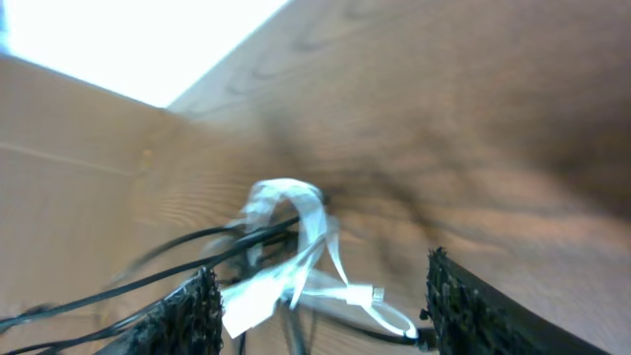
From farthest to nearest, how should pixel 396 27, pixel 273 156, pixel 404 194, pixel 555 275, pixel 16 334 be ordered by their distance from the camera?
pixel 16 334, pixel 273 156, pixel 396 27, pixel 404 194, pixel 555 275

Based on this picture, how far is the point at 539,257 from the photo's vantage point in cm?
16.1

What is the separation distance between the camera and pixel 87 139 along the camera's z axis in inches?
33.21

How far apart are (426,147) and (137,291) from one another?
705 mm

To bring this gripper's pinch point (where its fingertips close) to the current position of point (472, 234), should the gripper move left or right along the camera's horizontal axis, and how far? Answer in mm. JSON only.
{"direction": "right", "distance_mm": 95}

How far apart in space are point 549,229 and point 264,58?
0.426 m

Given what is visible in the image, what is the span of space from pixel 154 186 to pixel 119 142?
8.31 inches

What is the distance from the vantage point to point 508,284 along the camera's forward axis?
0.169 meters

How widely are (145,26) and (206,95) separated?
16.1 cm

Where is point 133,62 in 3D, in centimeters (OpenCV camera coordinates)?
(-41.3, -26.2, 73.3)

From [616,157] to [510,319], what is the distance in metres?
0.141

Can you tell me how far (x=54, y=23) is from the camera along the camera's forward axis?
2.070ft

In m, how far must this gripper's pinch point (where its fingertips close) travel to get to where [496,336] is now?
0.049

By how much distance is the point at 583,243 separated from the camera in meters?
0.149

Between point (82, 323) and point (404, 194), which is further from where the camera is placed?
point (82, 323)

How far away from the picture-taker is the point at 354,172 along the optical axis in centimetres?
27.7

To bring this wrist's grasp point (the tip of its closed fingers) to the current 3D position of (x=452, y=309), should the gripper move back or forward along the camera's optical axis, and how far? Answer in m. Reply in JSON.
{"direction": "back", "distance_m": 0.024}

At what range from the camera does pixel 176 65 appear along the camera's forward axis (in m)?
0.718

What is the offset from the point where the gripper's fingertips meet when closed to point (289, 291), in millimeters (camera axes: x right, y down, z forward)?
(-21, 69, 193)

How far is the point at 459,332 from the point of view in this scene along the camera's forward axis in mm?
65

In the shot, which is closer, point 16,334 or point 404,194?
point 404,194

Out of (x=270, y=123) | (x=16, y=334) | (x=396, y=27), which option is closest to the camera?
(x=396, y=27)

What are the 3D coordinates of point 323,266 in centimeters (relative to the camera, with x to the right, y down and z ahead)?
(1.0, 7.9, 27.7)

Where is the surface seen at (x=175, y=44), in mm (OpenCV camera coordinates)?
(-275, -263, 637)

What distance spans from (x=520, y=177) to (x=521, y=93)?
0.051 meters

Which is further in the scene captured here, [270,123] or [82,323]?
[82,323]

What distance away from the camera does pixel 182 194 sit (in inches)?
24.17
